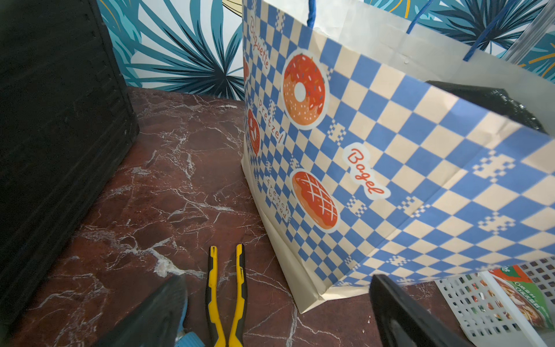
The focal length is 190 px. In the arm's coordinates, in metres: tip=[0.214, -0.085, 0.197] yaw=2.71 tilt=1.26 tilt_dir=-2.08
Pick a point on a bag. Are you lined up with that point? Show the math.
Bag: at (399, 183)
Where the gripper would land if lowered vertically: (241, 336)
Gap right in the picture ≈ 0.064 m
Gap up in the picture ≈ 0.043 m
Picture right, in the arm's axes = (cos(yaw), sin(yaw)) = (cos(2.71), sin(2.71)) = (-0.908, 0.418)
Picture up, in the arm's axes = (-sin(yaw), cos(yaw)) = (-0.418, -0.908)
Move = gap right × picture right + gap up × picture up = 0.064 × (-0.908, 0.418) + 0.043 × (-0.418, -0.908) = (-0.076, -0.012) m
New position = tip + move = (0.214, -0.085) + (-0.076, -0.012) = (0.138, -0.097) m
Length of the move = √((-0.076)² + (-0.012)²) = 0.077 m
Lined up (within 0.02 m)? 0.077 ≥ 0.02, so no
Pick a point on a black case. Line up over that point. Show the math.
Black case: at (70, 128)
Where the gripper would land if lowered vertically: (241, 336)
Gap right in the picture ≈ -0.238 m
Gap up in the picture ≈ 0.170 m
Picture right, in the arm's axes = (cos(yaw), sin(yaw)) = (cos(2.71), sin(2.71)) = (-0.908, 0.418)
Picture up, in the arm's axes = (-sin(yaw), cos(yaw)) = (-0.418, -0.908)
Move = gap right × picture right + gap up × picture up = -0.238 × (-0.908, 0.418) + 0.170 × (-0.418, -0.908) = (0.145, -0.254) m
New position = tip + move = (0.214, -0.085) + (0.145, -0.254) = (0.359, -0.339) m
Length of the move = √(0.145² + (-0.254)²) = 0.292 m
Lined up before the move (within 0.02 m)? 0.292 ≥ 0.02, so no
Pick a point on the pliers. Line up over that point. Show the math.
Pliers: at (212, 315)
Where the gripper would land if lowered vertically: (241, 336)
Gap right in the picture ≈ -0.035 m
Gap up in the picture ≈ 0.018 m
Picture right, in the arm's axes = (cos(yaw), sin(yaw)) = (cos(2.71), sin(2.71)) = (-0.908, 0.418)
Picture up, in the arm's axes = (-sin(yaw), cos(yaw)) = (-0.418, -0.908)
Move = gap right × picture right + gap up × picture up = -0.035 × (-0.908, 0.418) + 0.018 × (-0.418, -0.908) = (0.024, -0.031) m
New position = tip + move = (0.214, -0.085) + (0.024, -0.031) = (0.238, -0.116) m
Length of the move = √(0.024² + (-0.031)²) = 0.039 m
Lined up before the move (within 0.02 m)? 0.039 ≥ 0.02, so no
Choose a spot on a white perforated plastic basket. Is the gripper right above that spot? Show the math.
White perforated plastic basket: at (494, 324)
Where the gripper would land if lowered vertically: (241, 336)
Gap right in the picture ≈ 0.307 m
Gap up in the picture ≈ 0.013 m
Picture right, in the arm's axes = (cos(yaw), sin(yaw)) = (cos(2.71), sin(2.71)) = (-0.908, 0.418)
Picture up, in the arm's axes = (-sin(yaw), cos(yaw)) = (-0.418, -0.908)
Move = gap right × picture right + gap up × picture up = 0.307 × (-0.908, 0.418) + 0.013 × (-0.418, -0.908) = (-0.284, 0.117) m
New position = tip + move = (0.214, -0.085) + (-0.284, 0.117) = (-0.070, 0.032) m
Length of the move = √((-0.284)² + 0.117²) = 0.307 m
Lined up (within 0.02 m)? 0.307 ≥ 0.02, so no
